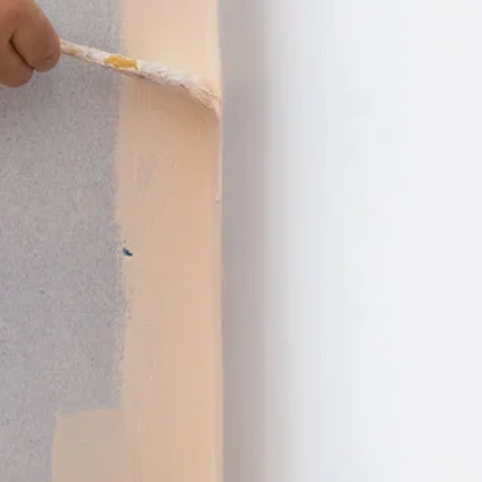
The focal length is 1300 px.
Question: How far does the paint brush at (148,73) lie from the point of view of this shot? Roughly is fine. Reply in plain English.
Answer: The z-distance from the camera to the paint brush at (148,73) is 892 mm.

